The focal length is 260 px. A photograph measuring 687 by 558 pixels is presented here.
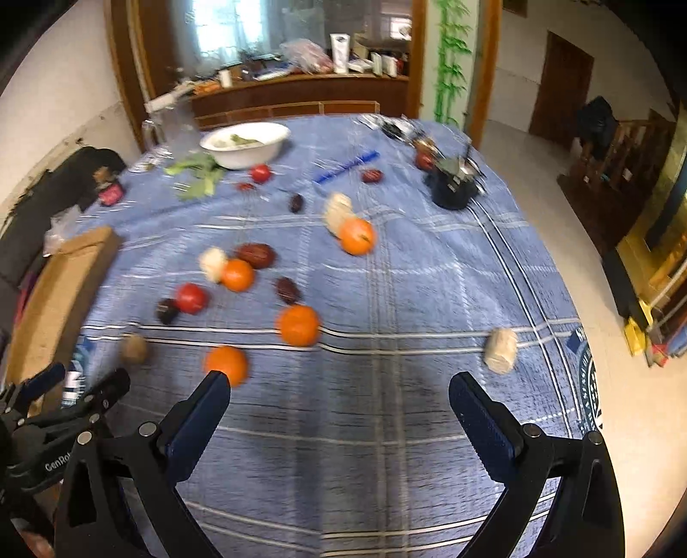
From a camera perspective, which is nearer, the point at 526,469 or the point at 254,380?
the point at 526,469

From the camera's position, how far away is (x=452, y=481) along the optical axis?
14.0 centimetres

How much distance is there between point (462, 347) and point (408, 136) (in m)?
0.451

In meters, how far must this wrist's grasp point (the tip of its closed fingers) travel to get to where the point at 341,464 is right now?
0.084

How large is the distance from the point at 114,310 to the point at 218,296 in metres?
0.154

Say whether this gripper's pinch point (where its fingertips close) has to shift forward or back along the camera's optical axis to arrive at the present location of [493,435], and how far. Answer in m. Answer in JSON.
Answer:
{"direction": "back", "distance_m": 0.064}

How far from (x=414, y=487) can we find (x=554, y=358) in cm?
16.4

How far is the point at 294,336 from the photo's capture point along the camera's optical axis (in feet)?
0.646

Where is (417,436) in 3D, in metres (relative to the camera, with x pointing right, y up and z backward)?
(0.056, -0.101, -0.164)

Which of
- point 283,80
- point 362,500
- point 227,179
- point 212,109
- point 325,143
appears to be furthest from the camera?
point 212,109

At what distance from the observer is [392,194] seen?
329 millimetres

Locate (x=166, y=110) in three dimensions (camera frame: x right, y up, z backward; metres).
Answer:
(-0.330, 0.355, -0.327)

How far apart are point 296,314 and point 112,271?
1.006 feet

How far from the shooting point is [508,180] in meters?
1.825

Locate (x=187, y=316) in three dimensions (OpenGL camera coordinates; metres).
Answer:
(-0.150, -0.021, -0.230)

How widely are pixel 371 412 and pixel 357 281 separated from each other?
0.121 m

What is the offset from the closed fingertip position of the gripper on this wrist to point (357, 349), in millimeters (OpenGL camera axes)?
(13, -6, -79)

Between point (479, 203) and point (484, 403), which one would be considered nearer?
point (484, 403)

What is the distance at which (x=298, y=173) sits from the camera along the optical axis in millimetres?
368

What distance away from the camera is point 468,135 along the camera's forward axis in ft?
2.640

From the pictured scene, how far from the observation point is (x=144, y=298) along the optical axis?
243 mm

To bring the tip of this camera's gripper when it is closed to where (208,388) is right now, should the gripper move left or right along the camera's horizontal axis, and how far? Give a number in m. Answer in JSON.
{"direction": "left", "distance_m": 0.051}

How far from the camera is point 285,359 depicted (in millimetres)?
205

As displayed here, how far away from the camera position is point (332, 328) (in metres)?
0.220

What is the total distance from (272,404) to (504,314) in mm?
218

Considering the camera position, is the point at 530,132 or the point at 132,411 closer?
the point at 132,411

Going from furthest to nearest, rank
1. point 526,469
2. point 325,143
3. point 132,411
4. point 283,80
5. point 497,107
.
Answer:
point 497,107 → point 283,80 → point 325,143 → point 132,411 → point 526,469
